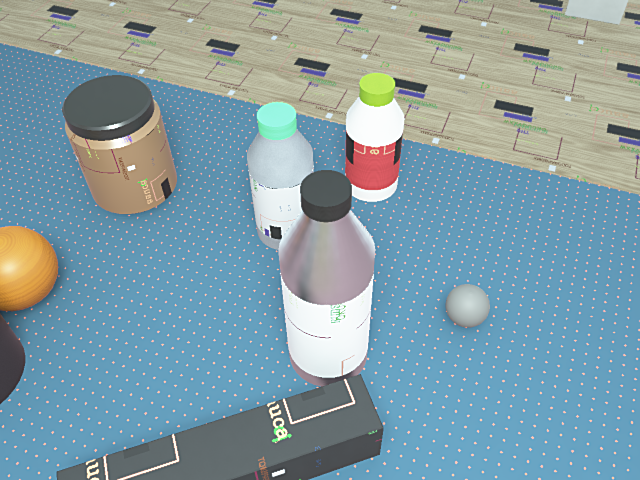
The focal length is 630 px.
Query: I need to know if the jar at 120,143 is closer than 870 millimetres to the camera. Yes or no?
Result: Yes.
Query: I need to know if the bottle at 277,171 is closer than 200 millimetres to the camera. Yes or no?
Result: No.
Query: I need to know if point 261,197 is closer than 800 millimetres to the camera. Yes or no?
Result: Yes.
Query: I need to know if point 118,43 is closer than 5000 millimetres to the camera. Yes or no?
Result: Yes.
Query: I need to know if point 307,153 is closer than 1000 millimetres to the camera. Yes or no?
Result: Yes.
